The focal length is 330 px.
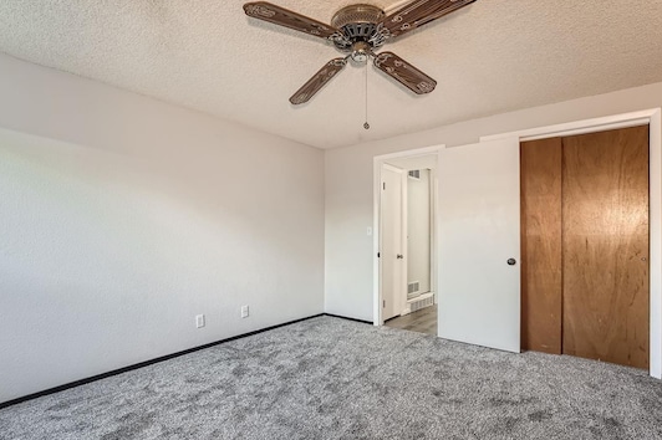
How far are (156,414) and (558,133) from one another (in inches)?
156

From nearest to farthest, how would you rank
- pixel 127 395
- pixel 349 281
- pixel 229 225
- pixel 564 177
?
pixel 127 395 → pixel 564 177 → pixel 229 225 → pixel 349 281

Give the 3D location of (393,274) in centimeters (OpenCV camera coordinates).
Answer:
(89, 76, 462)

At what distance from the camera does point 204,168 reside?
11.5 ft

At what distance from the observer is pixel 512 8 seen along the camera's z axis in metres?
1.76

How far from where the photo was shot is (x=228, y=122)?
372 centimetres

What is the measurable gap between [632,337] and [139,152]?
181 inches

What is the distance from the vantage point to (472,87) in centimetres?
273

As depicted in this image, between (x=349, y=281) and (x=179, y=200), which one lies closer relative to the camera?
(x=179, y=200)

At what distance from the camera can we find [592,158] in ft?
9.56

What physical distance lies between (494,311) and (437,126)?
210 centimetres

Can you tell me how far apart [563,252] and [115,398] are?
3.91 m

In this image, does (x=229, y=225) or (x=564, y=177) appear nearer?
(x=564, y=177)

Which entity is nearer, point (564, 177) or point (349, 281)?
point (564, 177)

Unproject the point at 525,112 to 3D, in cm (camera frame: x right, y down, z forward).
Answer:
(193, -106, 319)

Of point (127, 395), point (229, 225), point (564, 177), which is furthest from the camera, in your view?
point (229, 225)

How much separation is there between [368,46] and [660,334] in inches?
124

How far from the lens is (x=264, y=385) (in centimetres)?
258

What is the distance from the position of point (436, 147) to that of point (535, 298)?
1.90m

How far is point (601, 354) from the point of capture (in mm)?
2862

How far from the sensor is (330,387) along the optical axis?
252 centimetres

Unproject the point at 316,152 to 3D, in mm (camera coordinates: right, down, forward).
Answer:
(-191, -966, 4766)

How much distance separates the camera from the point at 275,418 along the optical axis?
2.13 m
